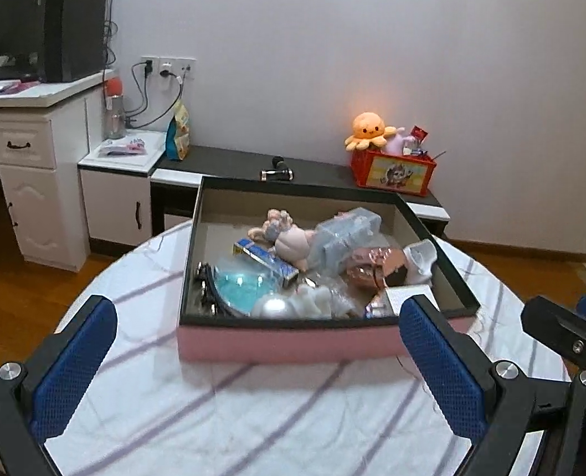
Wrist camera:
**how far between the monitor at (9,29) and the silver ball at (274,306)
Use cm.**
Roughly 166.7 centimeters

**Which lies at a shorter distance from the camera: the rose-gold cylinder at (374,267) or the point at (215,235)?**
The rose-gold cylinder at (374,267)

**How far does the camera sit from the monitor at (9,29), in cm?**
Roughly 89.1 centimeters

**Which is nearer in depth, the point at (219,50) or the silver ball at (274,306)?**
The silver ball at (274,306)

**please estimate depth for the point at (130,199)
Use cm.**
Roughly 117.6 centimeters

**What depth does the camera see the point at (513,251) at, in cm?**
Roughly 191.8 centimeters

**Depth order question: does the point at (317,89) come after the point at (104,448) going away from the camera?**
Yes

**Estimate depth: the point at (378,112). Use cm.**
Roughly 141.5 centimeters

